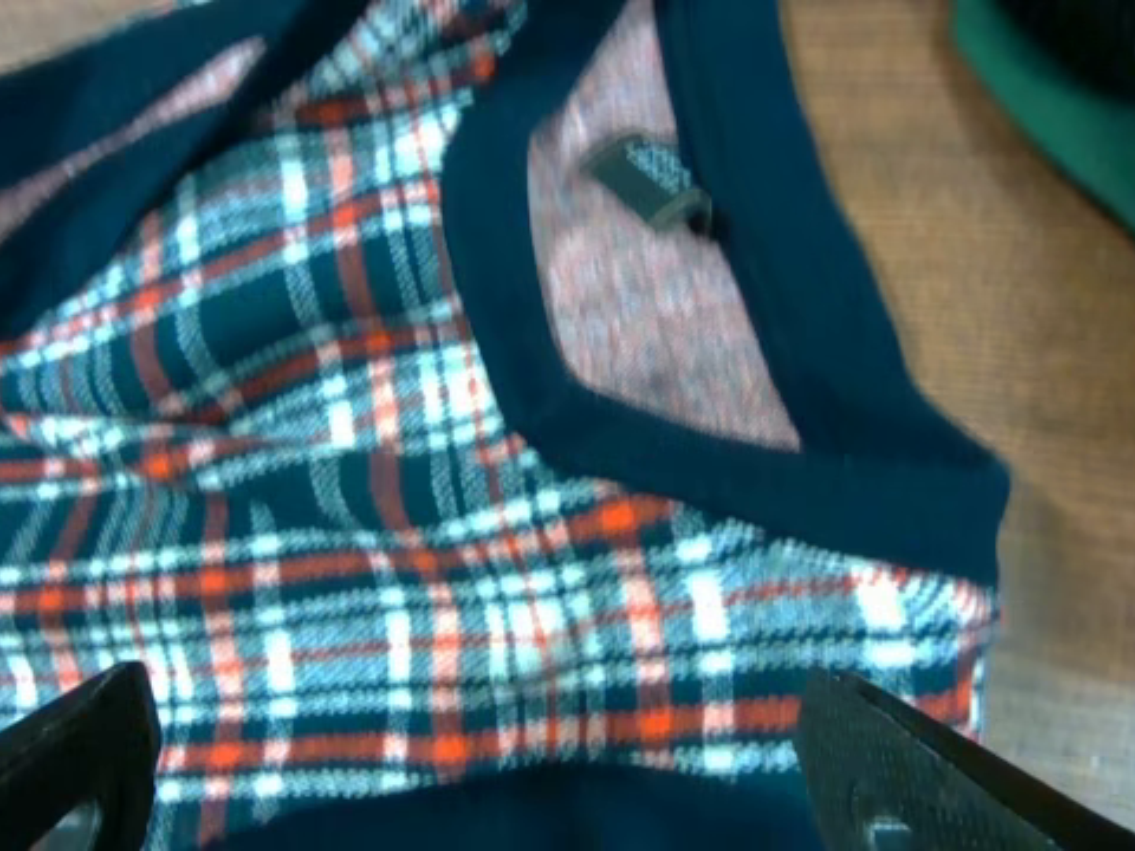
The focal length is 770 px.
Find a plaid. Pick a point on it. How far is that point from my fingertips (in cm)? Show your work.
Where the fingertips would meet: pixel (494, 704), depth: about 9.5 cm
Plaid: pixel (211, 485), depth: about 17.5 cm
Ahead = object depth - fingertip depth = 17.5 - 9.5 = 8.0 cm
Right of the fingertips: about -6.5 cm
Down from the fingertips: about -2.1 cm
Distance = sqrt(ahead^2 + right^2 + down^2) = sqrt(8.0^2 + (-6.5)^2 + (-2.1)^2) = 10.5 cm
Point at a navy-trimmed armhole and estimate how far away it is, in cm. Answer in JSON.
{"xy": [890, 492], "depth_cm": 14.4}
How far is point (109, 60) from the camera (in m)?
0.19
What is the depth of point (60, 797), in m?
0.07
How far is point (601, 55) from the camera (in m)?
0.19
